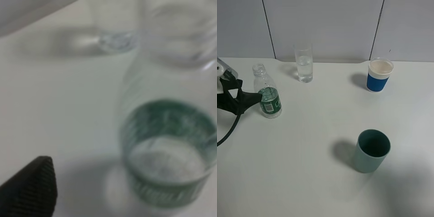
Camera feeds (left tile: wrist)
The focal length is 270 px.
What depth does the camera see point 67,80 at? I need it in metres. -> Maybe 0.292 m.
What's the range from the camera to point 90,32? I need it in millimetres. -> Point 90,32 sits about 350 mm away.
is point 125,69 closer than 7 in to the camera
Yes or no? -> No.
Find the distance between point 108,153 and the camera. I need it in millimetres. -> Depth: 229 mm.
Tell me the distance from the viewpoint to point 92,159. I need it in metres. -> Its depth is about 0.225 m.
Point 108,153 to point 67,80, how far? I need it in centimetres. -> Somewhere around 10.1 cm.
